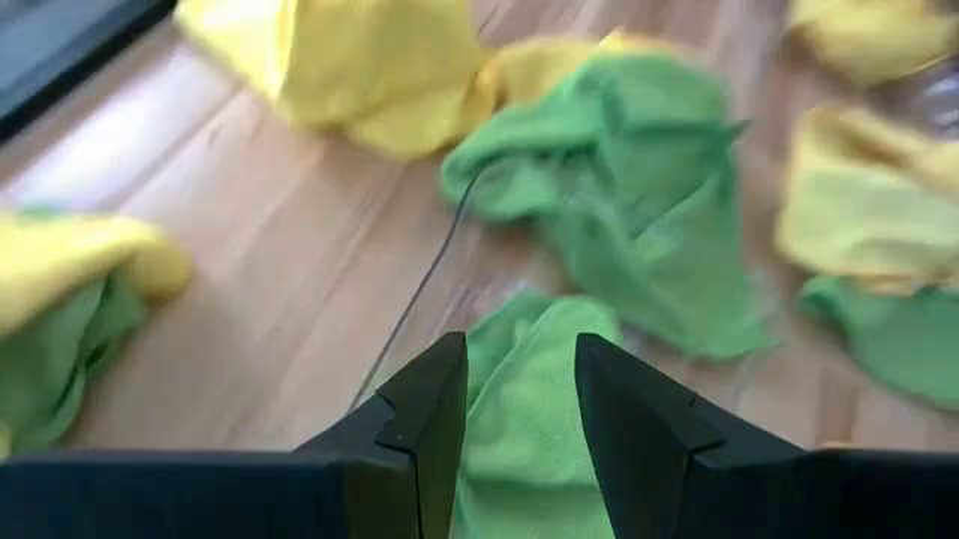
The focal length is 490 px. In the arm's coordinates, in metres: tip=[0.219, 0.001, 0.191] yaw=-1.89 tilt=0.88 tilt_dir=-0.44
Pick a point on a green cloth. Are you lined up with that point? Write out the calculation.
Green cloth: pixel (601, 162)
Where the gripper would land, going straight down: (449, 477)
Error right in the image: about 0.097 m
Error up in the image: about 0.206 m
Image right, in the arm's axes = (cos(yaw), sin(yaw)) = (cos(-1.89), sin(-1.89)) = (-0.314, -0.949)
Image up, in the arm's axes = (-sin(yaw), cos(yaw)) = (0.949, -0.314)
Move = error right * image right + error up * image up = 0.097 * (-0.314, -0.949) + 0.206 * (0.949, -0.314) = (0.165, -0.157) m
New position = tip + move = (0.219, 0.001) + (0.165, -0.157) = (0.384, -0.156) m
Distance to move = sqrt(0.165^2 + (-0.157)^2) = 0.228 m
Lined up (within 0.02 m)? 0.228 >= 0.02, so no
